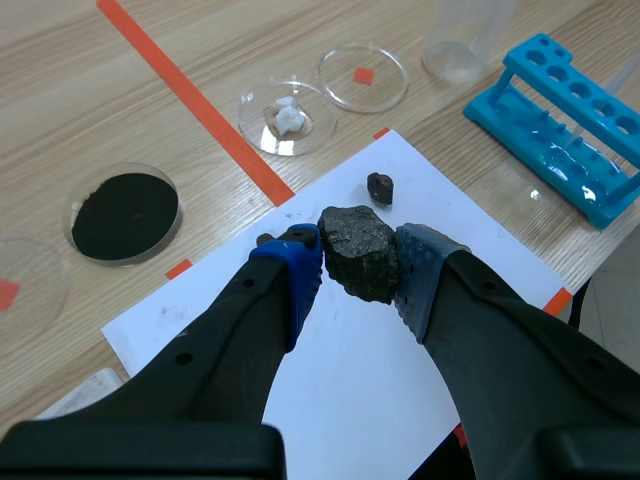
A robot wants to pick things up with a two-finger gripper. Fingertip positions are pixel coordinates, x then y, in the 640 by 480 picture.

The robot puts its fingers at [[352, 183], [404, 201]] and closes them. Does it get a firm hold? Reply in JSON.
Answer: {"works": true}

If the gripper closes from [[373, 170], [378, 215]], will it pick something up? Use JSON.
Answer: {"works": true}

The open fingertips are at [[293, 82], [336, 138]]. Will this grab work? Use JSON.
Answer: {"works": false, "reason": "misses"}

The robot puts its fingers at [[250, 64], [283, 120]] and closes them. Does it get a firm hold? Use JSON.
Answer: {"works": false, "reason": "finger_hits_object"}

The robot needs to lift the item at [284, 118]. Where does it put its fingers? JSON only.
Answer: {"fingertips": [[274, 95], [301, 143]]}

